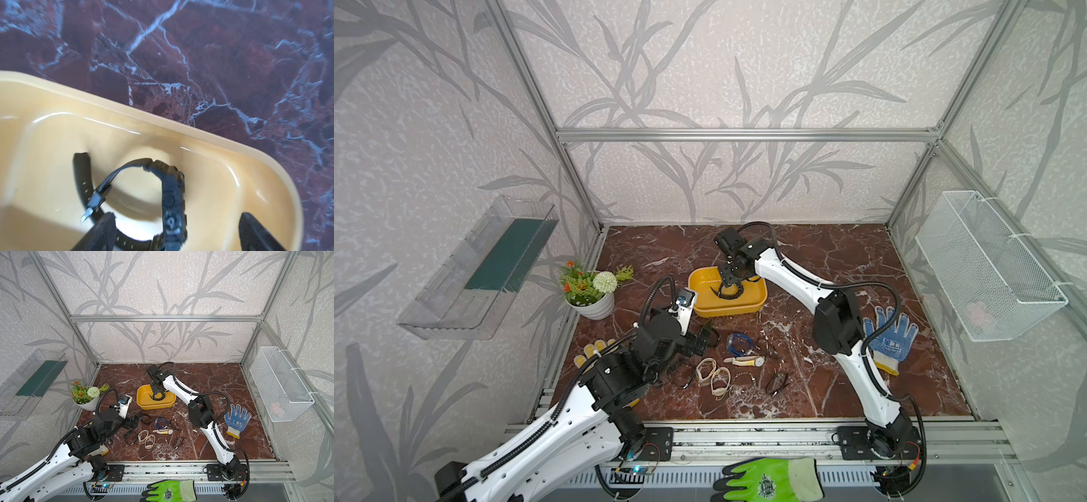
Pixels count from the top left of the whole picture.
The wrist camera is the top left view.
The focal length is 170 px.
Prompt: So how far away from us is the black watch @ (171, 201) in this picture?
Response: The camera sees the black watch @ (171, 201) at a depth of 12.2cm.

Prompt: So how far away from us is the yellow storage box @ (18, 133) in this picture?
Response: The camera sees the yellow storage box @ (18, 133) at a depth of 15.2cm.

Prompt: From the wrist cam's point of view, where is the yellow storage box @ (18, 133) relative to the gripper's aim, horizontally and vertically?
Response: The horizontal and vertical correction to target the yellow storage box @ (18, 133) is 14.2cm left and 1.2cm up.

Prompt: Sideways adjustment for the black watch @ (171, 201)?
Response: Measured sideways from the fingers, the position of the black watch @ (171, 201) is 0.4cm left.

